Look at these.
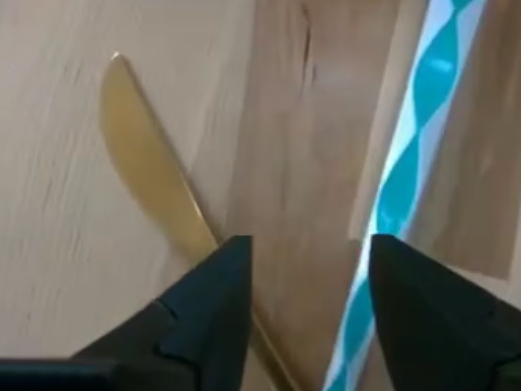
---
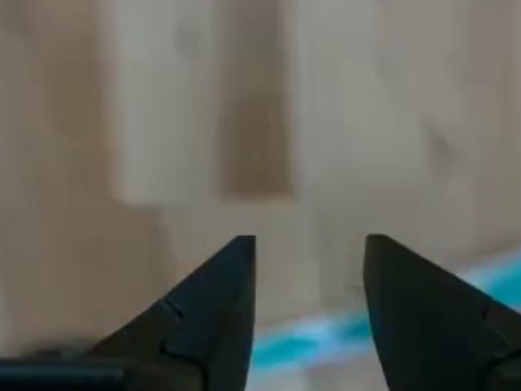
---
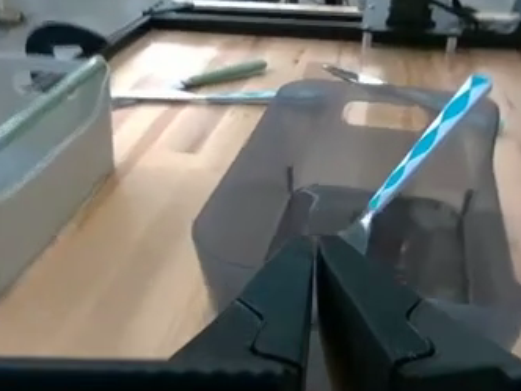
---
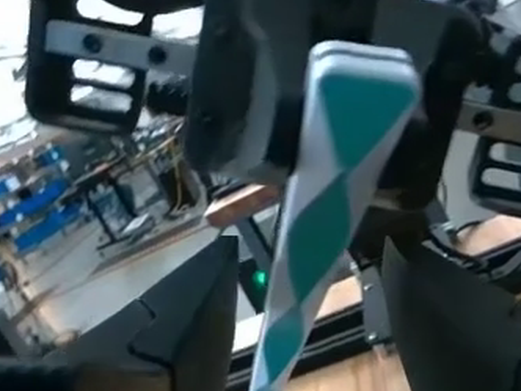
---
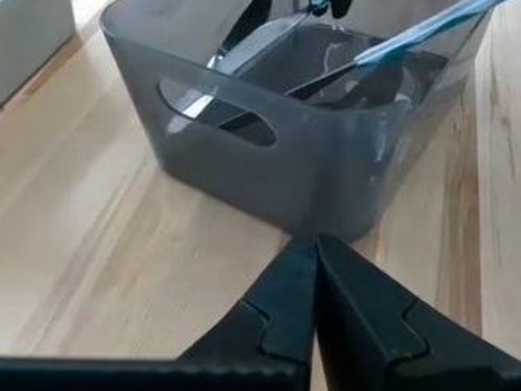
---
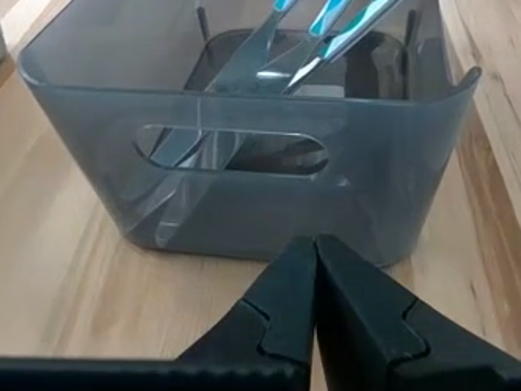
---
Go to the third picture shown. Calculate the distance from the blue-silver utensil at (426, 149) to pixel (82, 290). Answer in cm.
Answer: approx. 21.5 cm
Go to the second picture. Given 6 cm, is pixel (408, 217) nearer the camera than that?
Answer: no
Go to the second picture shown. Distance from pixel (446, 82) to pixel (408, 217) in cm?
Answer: approx. 3.5 cm
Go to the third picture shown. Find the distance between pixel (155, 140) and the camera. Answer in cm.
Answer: approx. 45.2 cm
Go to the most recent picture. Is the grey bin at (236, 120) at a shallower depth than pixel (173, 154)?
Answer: yes
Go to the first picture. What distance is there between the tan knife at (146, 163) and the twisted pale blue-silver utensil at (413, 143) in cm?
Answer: approx. 7.1 cm
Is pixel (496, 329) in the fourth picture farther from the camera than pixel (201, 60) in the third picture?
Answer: no
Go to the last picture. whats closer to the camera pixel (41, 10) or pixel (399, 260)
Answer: pixel (399, 260)
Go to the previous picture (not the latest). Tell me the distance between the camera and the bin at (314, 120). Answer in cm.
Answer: approx. 17.1 cm
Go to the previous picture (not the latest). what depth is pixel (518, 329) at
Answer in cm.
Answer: approx. 19.7 cm
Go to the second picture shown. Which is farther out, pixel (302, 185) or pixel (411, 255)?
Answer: pixel (302, 185)
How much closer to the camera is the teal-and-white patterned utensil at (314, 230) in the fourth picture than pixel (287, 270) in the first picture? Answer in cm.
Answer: 5.3 cm
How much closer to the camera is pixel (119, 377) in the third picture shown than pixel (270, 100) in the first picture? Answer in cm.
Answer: 10.3 cm
